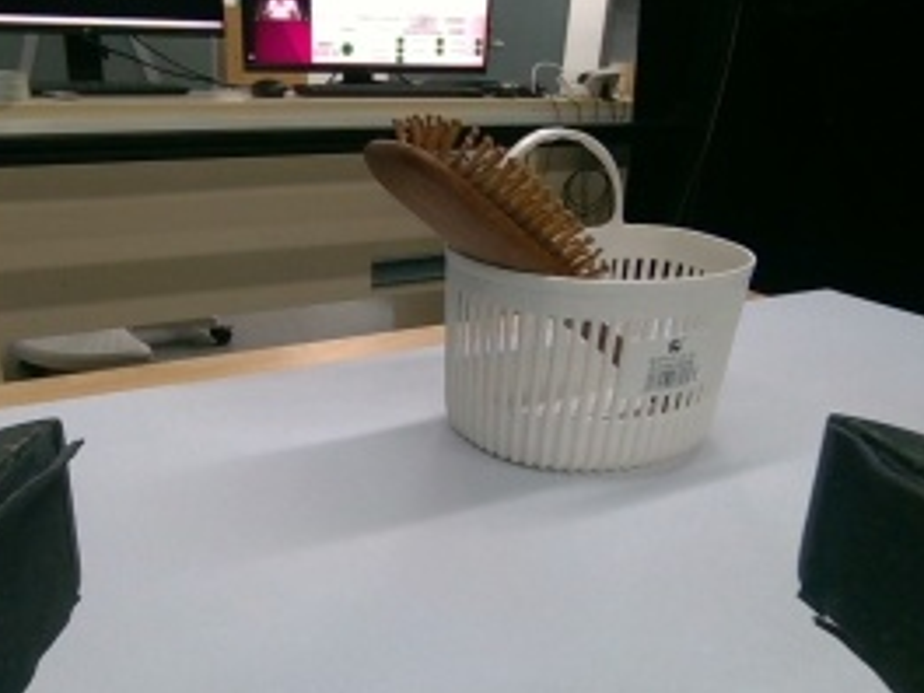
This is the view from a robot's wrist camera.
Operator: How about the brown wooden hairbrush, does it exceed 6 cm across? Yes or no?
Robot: no
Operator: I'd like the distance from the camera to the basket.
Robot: In camera coordinates, the basket has a depth of 35.0 cm.
